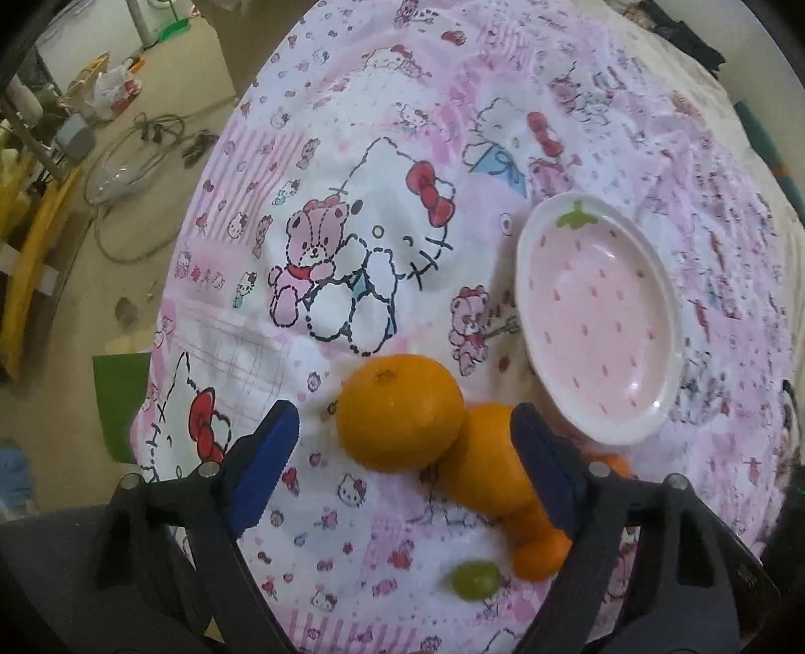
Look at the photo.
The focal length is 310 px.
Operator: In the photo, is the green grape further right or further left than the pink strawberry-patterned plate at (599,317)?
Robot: left
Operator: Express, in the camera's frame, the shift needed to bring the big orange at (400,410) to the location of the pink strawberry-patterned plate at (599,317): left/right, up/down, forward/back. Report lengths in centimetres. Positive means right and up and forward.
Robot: +15.9, +4.1, +8.8
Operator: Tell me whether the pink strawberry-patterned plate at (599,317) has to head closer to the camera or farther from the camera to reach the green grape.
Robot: closer
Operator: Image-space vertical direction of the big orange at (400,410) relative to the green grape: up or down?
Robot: up
